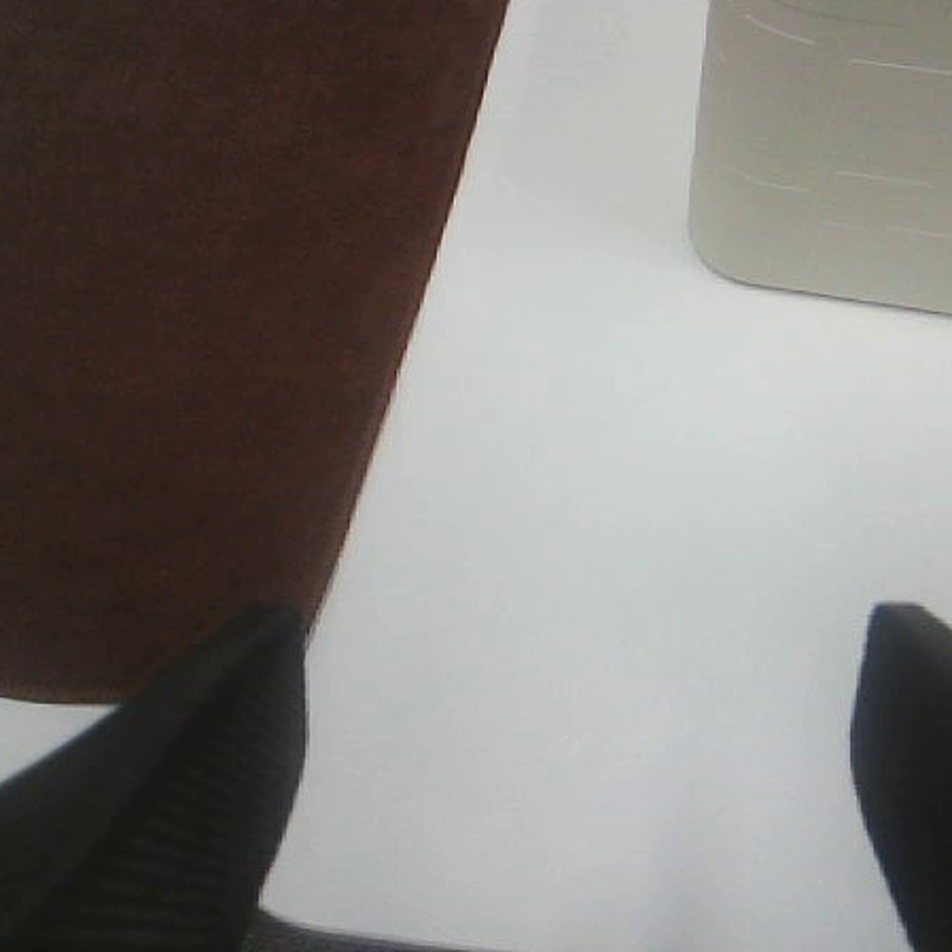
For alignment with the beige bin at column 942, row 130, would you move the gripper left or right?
right

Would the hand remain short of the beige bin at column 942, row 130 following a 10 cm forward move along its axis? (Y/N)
Y

